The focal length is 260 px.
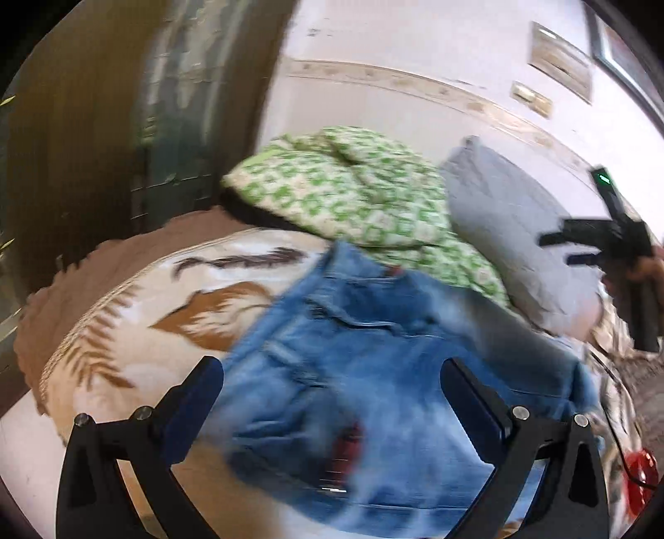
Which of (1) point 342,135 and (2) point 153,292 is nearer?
(2) point 153,292

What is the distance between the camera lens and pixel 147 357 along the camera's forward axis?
0.202m

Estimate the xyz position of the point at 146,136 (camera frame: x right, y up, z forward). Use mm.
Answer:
(-536, 432, 498)

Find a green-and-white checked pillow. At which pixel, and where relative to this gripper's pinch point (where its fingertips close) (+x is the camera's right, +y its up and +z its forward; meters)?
(345,195), offset (0.028, 0.218, 0.367)

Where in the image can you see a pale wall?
(374,54)

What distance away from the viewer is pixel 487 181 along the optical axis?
0.540m

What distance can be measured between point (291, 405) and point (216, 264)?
0.834 ft

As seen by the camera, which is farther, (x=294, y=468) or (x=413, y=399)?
(x=413, y=399)

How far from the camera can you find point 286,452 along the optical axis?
0.482ft

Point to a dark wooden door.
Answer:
(83, 145)

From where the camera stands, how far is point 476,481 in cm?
13.7

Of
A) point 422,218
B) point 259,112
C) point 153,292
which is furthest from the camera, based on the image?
point 259,112

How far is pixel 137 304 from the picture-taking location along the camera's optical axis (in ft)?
0.822

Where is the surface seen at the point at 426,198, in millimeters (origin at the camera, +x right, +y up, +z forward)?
(217, 198, 528)

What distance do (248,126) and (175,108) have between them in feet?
1.224

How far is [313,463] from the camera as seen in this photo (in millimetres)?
143

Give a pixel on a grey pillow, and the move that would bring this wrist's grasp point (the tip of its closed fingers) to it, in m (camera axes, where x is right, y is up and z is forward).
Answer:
[511,232], offset (0.423, 0.159, 0.352)

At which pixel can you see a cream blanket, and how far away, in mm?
(216, 299), 294 mm

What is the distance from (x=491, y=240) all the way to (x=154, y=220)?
3.181ft

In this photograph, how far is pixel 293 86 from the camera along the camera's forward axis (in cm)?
84.5

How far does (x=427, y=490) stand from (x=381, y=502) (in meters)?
0.041

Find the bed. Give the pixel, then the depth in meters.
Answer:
(137, 332), 0.220 meters

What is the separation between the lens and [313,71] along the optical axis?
2.581 feet
